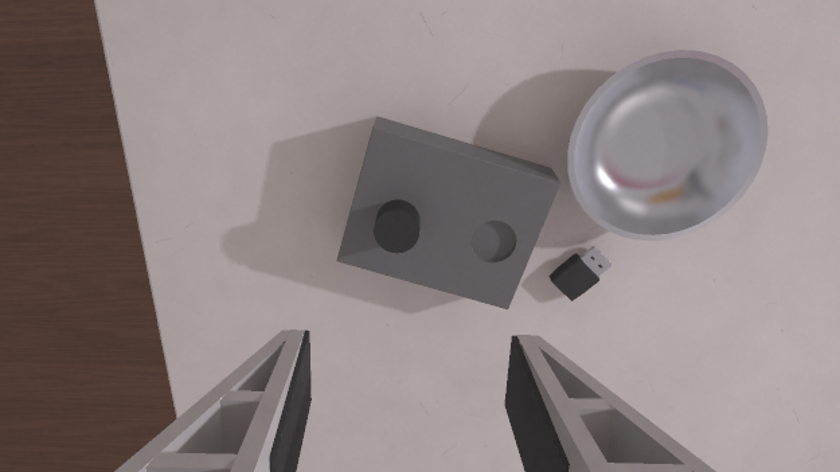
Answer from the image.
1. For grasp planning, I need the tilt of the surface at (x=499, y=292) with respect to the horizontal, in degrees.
0
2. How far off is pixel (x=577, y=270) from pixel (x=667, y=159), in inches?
2.7
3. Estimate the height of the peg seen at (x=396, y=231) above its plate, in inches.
0.6
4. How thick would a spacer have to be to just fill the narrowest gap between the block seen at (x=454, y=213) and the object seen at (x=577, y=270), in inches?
0.8
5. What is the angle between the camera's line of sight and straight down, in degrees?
21
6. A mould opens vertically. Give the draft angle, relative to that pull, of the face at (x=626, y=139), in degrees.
90
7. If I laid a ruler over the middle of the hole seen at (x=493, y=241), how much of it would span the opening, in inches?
0.8
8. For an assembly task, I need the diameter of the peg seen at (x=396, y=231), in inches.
0.8
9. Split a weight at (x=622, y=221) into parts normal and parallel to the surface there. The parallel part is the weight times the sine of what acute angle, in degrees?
60
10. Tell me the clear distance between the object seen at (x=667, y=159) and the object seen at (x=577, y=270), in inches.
0.8
